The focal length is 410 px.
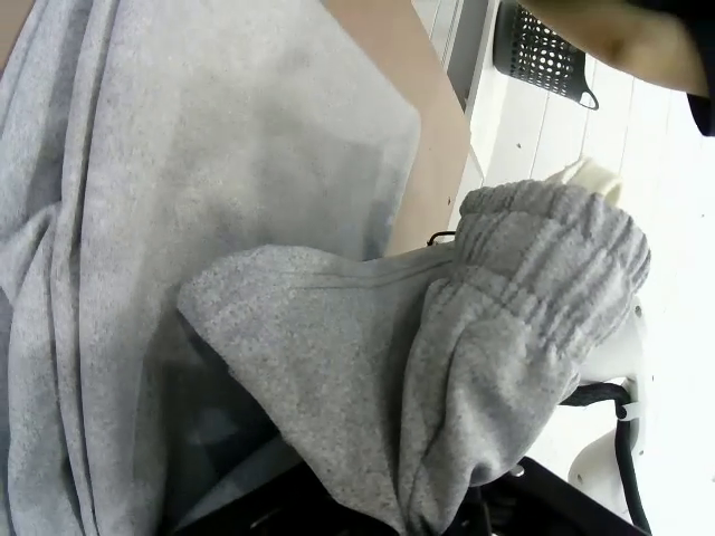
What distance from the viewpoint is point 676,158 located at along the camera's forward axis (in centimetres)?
126.6

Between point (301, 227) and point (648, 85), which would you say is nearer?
point (301, 227)

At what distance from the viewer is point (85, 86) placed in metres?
0.089

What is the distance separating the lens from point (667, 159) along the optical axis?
1281mm

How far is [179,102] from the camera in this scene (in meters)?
0.125

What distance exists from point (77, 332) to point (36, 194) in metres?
0.047

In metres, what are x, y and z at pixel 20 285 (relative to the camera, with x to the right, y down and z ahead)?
(-0.097, 0.003, 0.087)

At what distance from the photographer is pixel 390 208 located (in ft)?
1.221

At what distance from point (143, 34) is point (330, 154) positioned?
0.149 meters

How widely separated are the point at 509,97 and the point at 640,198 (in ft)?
2.243

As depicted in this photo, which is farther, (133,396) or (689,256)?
(689,256)

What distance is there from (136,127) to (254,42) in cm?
6.7

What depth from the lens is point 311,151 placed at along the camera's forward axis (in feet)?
0.718

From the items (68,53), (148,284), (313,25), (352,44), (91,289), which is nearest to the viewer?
(68,53)

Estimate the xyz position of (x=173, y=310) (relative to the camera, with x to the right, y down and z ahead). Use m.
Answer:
(-0.074, 0.015, 0.151)

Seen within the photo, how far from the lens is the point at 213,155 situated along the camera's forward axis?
0.151m

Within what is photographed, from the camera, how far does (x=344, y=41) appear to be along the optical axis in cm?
21.0
